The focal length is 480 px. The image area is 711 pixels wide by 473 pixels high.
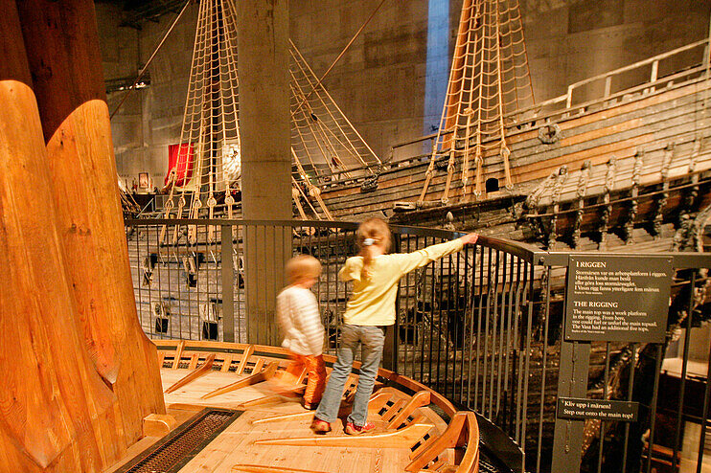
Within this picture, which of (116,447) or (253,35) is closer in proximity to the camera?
(116,447)

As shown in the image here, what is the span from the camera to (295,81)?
1233 centimetres

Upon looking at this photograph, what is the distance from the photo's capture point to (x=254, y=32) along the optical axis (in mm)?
6087

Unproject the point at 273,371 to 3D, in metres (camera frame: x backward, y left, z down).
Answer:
(-3.91, 0.69, 1.13)

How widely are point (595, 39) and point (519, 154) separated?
3.33 meters

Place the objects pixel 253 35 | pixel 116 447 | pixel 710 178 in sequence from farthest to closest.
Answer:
pixel 710 178 > pixel 253 35 > pixel 116 447

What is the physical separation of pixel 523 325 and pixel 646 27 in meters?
7.00

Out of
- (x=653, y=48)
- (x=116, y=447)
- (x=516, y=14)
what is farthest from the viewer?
(x=516, y=14)

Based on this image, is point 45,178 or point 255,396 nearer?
point 45,178

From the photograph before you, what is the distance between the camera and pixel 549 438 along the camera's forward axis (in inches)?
369

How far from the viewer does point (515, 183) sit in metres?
10.7

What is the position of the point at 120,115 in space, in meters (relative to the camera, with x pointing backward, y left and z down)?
(-20.63, 10.57, -5.41)

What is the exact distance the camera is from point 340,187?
12.5m

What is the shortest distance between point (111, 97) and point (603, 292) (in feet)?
74.4

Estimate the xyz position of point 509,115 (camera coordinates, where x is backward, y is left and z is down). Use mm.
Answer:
(-10642, -3285, -2615)

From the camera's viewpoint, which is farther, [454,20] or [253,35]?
[454,20]

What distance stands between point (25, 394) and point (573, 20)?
12.8 meters

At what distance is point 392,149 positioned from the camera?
13382 mm

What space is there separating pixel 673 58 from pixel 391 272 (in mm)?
10924

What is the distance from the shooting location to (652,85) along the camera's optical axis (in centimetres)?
887

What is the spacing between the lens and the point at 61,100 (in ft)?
7.94

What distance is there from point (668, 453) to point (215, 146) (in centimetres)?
1460

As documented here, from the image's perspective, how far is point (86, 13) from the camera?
2558 mm
